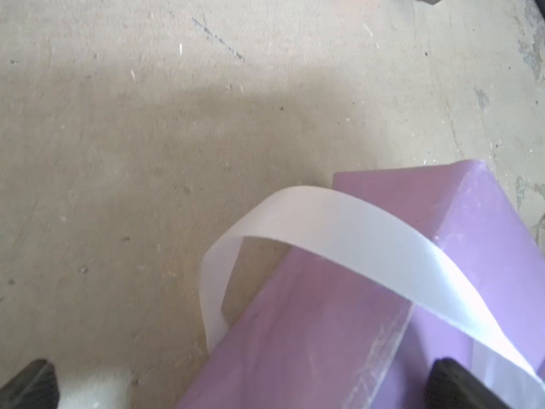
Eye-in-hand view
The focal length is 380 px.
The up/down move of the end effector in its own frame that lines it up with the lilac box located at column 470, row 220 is 2.1 centimeters up.
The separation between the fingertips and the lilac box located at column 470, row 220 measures 8.1 centimeters.
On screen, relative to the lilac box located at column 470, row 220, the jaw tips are lower.
